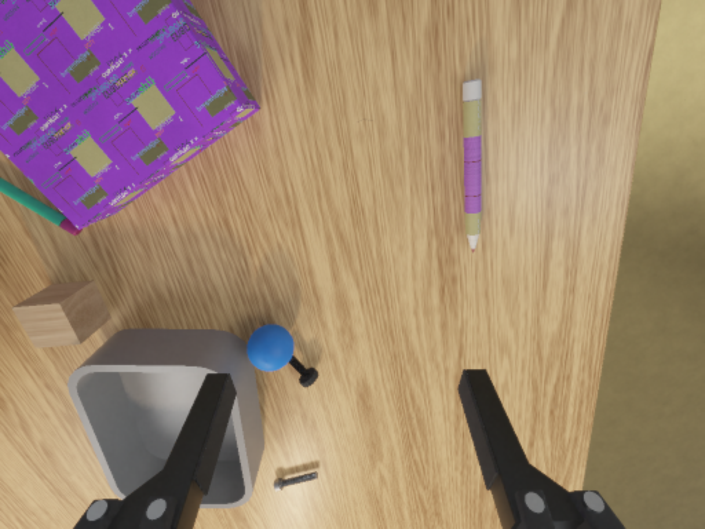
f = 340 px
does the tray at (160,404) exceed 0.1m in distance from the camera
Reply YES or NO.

YES

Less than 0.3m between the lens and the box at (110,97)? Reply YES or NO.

YES

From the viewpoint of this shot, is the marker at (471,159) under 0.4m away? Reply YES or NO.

YES

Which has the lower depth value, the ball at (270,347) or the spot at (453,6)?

In the depth comparison of the ball at (270,347) and the spot at (453,6), the closer one is the spot at (453,6).

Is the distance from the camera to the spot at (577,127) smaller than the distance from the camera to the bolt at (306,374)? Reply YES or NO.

YES

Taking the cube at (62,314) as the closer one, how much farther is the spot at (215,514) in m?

The spot at (215,514) is farther from the camera than the cube at (62,314) by 0.167m.

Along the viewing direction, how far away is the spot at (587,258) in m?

The camera is separated from the spot at (587,258) by 0.284m.

